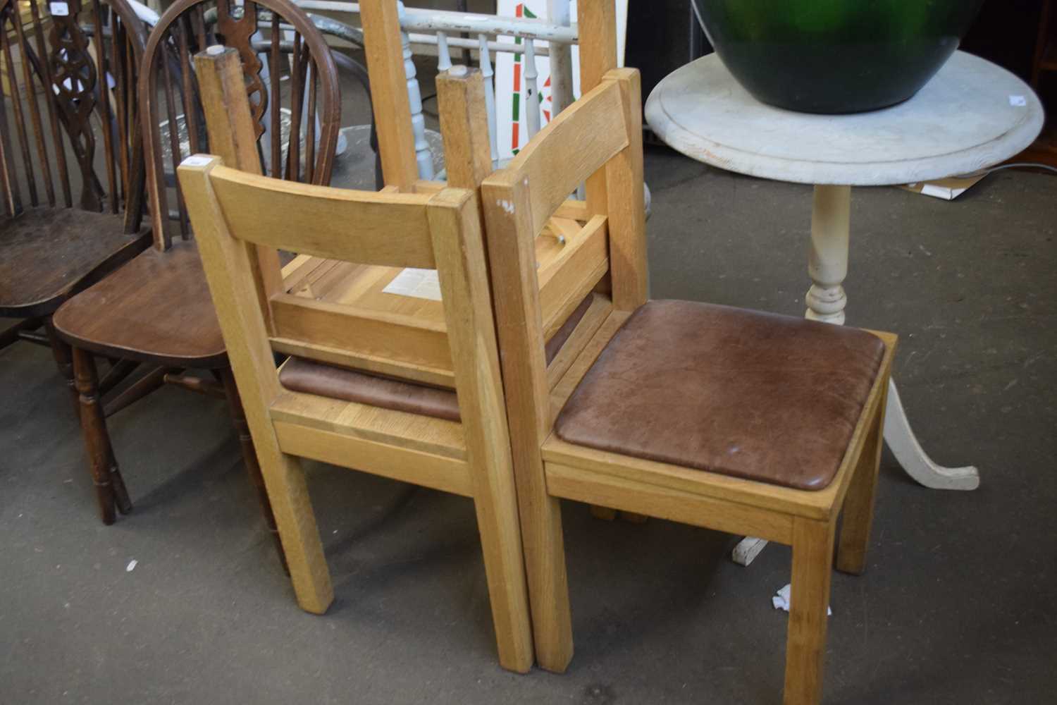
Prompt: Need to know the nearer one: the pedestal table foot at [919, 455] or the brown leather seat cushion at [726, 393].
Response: The brown leather seat cushion.

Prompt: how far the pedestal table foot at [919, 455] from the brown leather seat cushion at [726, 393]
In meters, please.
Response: Around 0.66 meters.

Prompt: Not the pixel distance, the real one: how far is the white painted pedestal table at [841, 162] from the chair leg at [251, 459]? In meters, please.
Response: Around 1.12 meters.

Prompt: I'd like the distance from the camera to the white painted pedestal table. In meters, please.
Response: Around 2.21 meters.

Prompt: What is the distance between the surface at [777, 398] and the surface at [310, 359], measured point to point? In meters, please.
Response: Around 0.71 meters.

